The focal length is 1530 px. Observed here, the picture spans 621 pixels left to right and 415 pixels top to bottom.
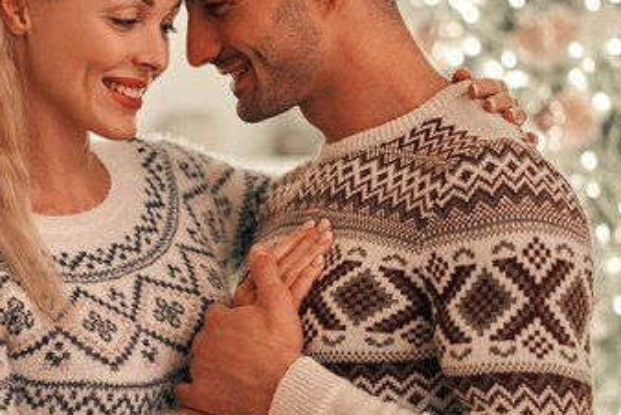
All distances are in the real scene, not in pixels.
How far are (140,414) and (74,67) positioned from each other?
43 centimetres

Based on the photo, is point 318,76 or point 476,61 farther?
point 476,61

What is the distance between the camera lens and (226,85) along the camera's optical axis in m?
5.42

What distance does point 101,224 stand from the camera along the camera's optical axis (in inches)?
75.1

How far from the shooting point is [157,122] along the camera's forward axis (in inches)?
212

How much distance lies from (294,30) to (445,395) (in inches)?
19.5

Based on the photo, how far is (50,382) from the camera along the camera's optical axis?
5.84 feet

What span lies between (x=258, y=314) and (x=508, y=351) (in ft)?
1.05

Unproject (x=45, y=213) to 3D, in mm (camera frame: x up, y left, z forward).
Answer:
(-8, 329, 1882)

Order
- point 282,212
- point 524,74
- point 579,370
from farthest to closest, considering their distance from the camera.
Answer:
point 524,74 > point 282,212 > point 579,370

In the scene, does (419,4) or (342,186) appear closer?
(342,186)

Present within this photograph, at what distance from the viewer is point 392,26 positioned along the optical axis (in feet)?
6.43

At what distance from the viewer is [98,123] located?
73.8 inches

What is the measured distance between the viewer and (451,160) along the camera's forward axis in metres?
1.77

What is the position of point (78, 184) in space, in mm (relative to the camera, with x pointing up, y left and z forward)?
(29, 297, 1942)

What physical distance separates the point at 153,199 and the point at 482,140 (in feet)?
1.55

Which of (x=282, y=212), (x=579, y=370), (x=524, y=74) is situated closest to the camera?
(x=579, y=370)

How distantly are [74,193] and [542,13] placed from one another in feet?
5.88

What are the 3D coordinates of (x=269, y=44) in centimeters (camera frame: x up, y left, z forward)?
(21, 5, 194)

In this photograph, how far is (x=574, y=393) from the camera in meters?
1.69

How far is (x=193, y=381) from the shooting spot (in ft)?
6.02

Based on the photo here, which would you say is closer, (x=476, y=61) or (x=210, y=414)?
(x=210, y=414)

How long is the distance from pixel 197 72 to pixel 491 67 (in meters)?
2.12
